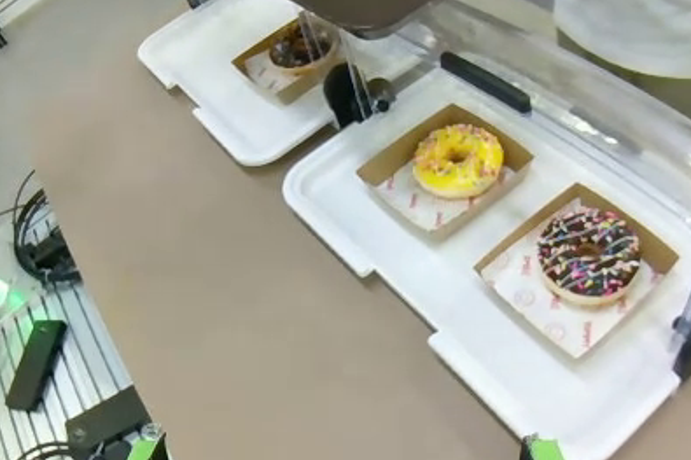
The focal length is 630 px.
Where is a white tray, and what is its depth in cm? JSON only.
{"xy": [588, 403], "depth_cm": 47.7}
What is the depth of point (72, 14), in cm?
332.2
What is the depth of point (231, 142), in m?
0.778
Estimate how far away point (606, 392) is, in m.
0.476
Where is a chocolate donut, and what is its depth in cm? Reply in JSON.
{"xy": [588, 250], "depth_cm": 52.0}
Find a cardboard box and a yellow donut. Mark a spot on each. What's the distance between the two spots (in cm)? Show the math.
Cardboard box: at (438, 216), depth ≈ 62.4 cm
Yellow donut: at (460, 158), depth ≈ 64.4 cm
Difference across the image ≈ 7.0 cm
Depth difference = 64.4 − 62.4 = 2.0 cm
Straight-line distance = √(difference across the image² + depth difference²) = √(7.0² + 2.0²) = 7.3 cm
